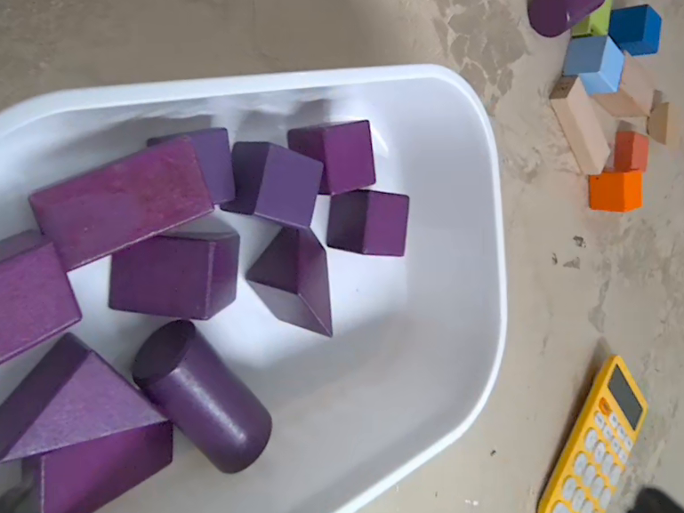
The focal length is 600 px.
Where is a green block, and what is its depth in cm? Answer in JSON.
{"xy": [593, 27], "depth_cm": 43.5}
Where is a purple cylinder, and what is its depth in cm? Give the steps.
Location: (202, 397)
Edge pixels: (149, 337), (259, 455)
Size in the image = √((259 − 149)² + (455 − 337)²) = 161 px
Physical size ≈ 6.4 cm
Distance = focal length × physical size ÷ size in the image = 600 × 6.4 ÷ 161 = 23.9 cm
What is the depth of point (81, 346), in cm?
20.9
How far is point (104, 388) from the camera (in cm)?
20.4
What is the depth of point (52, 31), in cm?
22.0
